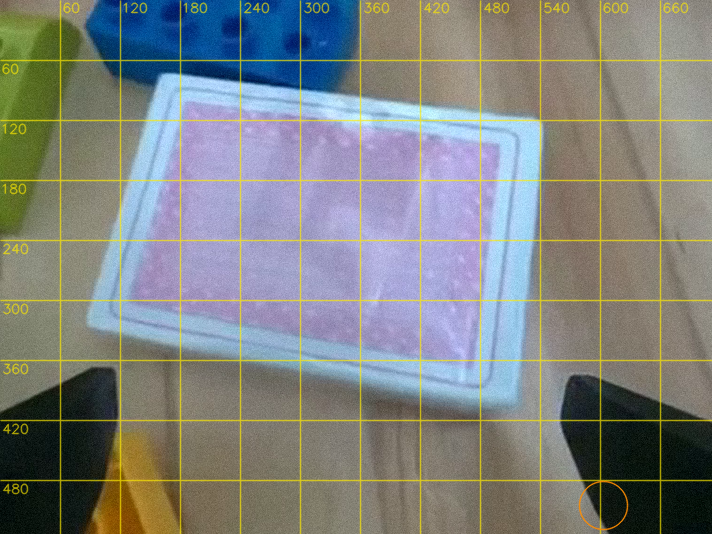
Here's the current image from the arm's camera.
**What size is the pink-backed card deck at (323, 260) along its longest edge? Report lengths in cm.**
9.1cm

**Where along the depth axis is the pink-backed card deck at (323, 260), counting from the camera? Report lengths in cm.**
13.1cm

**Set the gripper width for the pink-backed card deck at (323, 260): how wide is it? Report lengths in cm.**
6.4cm

